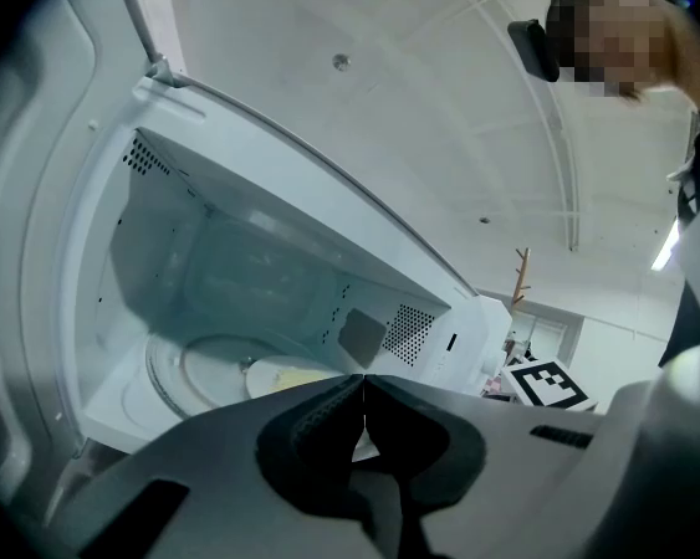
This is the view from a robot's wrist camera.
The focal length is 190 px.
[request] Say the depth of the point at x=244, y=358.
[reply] 23.0 cm
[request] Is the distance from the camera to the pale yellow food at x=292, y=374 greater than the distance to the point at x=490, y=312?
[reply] yes
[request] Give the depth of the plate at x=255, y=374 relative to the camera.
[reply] 19.4 cm
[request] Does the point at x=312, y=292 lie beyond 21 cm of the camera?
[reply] yes
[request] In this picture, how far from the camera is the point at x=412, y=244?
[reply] 13.8 cm
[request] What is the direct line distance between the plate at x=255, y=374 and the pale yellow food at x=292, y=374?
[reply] 4.6 cm
